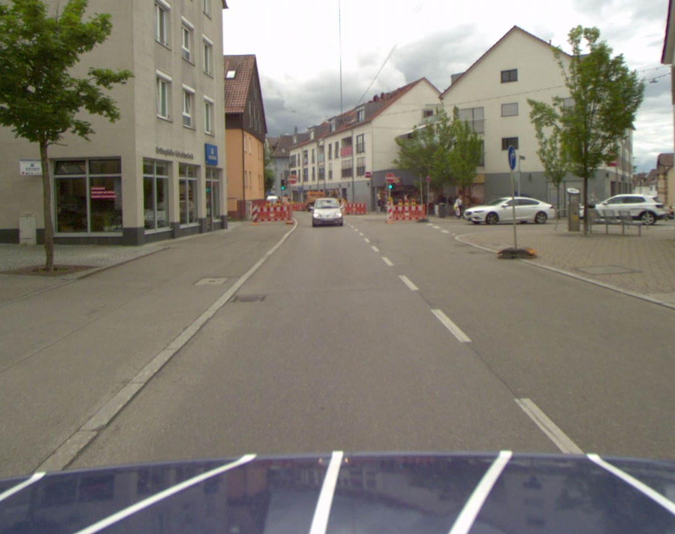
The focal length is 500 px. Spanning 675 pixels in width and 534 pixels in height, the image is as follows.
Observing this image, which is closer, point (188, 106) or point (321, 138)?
point (188, 106)

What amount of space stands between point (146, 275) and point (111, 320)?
160 inches

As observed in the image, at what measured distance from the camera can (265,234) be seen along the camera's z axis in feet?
72.6

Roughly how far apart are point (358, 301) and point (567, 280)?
15.0 ft

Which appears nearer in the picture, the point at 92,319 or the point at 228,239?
the point at 92,319

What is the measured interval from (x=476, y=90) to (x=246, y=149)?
65.8 ft

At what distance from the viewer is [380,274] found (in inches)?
472

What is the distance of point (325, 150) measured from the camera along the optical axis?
7496cm

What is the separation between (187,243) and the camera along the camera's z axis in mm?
18177

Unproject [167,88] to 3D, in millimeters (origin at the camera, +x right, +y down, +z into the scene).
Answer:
(-6355, -6653, 17893)

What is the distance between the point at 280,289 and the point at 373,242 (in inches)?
428

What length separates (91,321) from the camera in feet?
23.5

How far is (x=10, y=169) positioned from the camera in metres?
16.0

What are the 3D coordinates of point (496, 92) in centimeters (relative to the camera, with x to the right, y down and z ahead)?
(1327, -1453, 3983)

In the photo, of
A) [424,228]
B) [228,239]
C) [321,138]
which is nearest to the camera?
[228,239]

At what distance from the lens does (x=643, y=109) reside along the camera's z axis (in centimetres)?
1570

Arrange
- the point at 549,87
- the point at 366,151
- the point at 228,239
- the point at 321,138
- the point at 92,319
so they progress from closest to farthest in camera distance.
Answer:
the point at 92,319
the point at 228,239
the point at 549,87
the point at 366,151
the point at 321,138

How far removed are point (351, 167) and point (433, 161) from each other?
2410 cm

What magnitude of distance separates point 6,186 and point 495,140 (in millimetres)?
35136

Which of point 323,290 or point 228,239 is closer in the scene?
point 323,290

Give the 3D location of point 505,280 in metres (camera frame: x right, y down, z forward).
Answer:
(3.60, 0.25, 10.75)

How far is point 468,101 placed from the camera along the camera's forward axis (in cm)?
4124

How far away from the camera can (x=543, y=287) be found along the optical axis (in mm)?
9808
